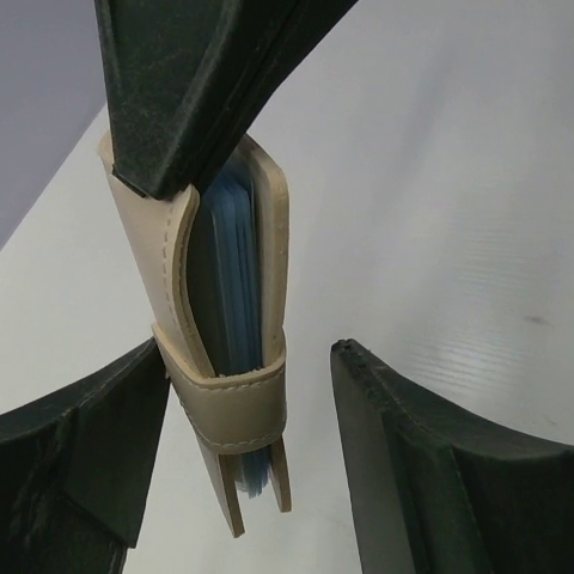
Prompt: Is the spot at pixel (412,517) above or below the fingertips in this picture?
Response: below

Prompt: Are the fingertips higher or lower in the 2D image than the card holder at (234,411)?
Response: higher

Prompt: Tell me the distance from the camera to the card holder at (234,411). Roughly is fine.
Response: 106 mm

